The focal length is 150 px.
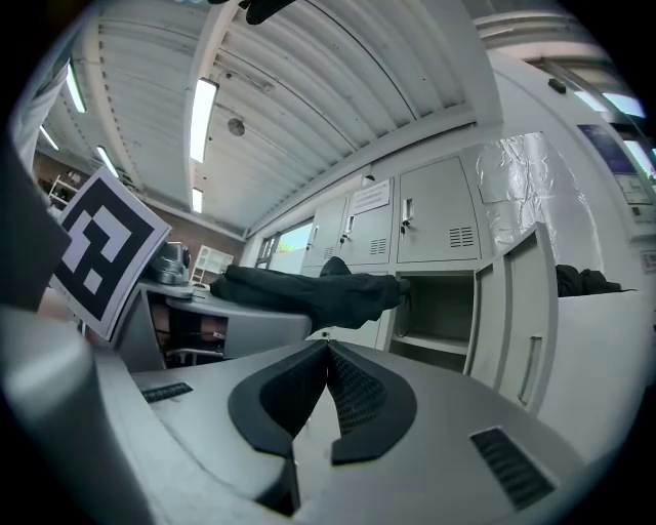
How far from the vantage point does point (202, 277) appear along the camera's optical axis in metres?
3.607

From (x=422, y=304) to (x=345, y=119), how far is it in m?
1.754

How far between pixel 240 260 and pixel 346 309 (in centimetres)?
491.6

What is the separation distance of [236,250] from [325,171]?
12.027 feet

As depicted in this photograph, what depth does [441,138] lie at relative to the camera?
95.3cm

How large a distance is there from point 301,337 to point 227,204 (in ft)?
13.561

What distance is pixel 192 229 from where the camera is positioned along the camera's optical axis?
3452mm

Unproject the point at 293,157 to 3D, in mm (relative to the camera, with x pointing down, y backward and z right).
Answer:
(-1368, -1789, -453)

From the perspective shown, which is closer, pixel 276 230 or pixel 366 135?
pixel 366 135

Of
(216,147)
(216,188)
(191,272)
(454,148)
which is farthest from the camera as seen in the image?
(191,272)

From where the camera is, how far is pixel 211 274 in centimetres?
377.1

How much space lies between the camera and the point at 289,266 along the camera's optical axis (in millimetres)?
2624

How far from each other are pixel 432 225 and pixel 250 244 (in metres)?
4.448

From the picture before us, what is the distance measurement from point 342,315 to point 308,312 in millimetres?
47

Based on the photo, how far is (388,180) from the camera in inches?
25.14

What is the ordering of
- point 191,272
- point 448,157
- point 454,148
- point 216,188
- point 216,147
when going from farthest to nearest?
1. point 191,272
2. point 216,188
3. point 216,147
4. point 454,148
5. point 448,157

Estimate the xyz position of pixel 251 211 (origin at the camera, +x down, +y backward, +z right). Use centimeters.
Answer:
(-118.2, -337.2, -181.6)

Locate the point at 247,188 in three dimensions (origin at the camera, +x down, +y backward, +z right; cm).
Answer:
(-136.8, -254.6, -150.2)

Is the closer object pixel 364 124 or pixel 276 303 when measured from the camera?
pixel 276 303

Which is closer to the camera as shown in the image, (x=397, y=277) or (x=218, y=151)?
(x=397, y=277)

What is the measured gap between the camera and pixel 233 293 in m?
0.122

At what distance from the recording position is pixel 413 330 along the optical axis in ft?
2.249

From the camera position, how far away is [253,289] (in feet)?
0.431
